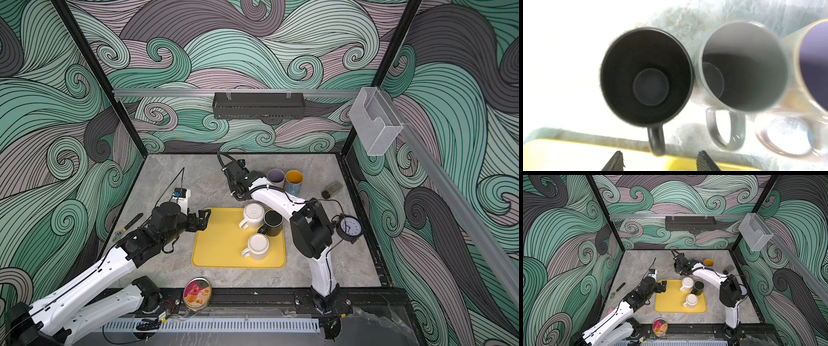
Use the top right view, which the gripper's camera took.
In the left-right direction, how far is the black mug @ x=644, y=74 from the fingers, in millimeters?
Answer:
22 mm to the left
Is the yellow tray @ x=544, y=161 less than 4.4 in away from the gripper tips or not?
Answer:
no
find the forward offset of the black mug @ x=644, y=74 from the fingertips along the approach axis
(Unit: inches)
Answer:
5.8 in
